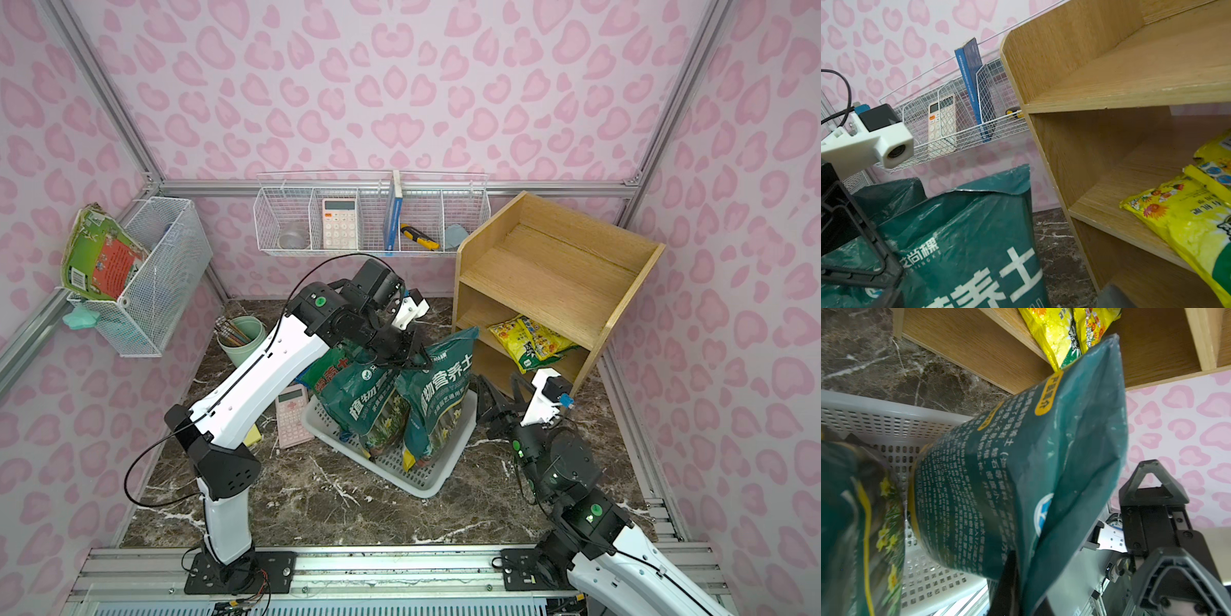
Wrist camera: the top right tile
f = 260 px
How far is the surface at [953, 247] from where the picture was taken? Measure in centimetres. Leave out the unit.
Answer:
19
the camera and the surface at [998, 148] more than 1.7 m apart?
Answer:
no
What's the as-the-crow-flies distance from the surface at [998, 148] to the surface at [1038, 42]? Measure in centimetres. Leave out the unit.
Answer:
44
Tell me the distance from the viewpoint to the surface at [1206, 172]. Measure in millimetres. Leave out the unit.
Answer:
266
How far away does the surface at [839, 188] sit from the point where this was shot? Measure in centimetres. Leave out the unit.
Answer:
18
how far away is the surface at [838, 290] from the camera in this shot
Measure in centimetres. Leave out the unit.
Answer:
17
